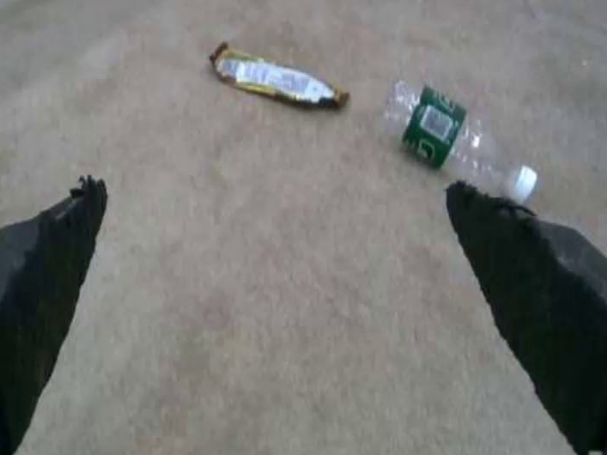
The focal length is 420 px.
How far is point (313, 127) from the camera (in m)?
0.562
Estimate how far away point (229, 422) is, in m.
0.332
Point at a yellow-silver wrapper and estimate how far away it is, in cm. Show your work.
Position in the image: (258, 76)
Edge pixels: (209, 57), (341, 106)
Span in pixels = √((341 − 209)² + (106 − 57)²) = 141 px
True span ≈ 20.6 cm
Depth = focal length × true span ÷ span in pixels = 420 × 20.6 ÷ 141 = 61.4 cm
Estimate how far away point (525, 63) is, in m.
0.689
